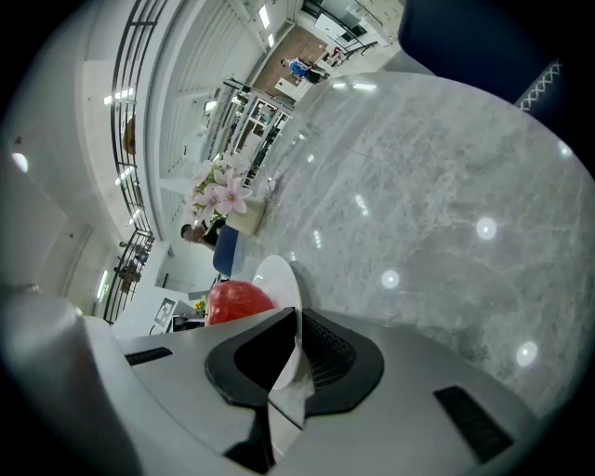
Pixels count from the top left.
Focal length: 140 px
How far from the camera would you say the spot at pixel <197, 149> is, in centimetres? about 171.8 cm
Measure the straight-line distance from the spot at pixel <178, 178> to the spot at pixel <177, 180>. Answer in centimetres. about 6.4 cm
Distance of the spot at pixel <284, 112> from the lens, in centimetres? about 159.5 cm
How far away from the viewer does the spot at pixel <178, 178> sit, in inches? about 82.4 in
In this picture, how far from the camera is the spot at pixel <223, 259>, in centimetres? about 66.9 cm
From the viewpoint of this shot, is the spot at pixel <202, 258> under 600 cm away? yes
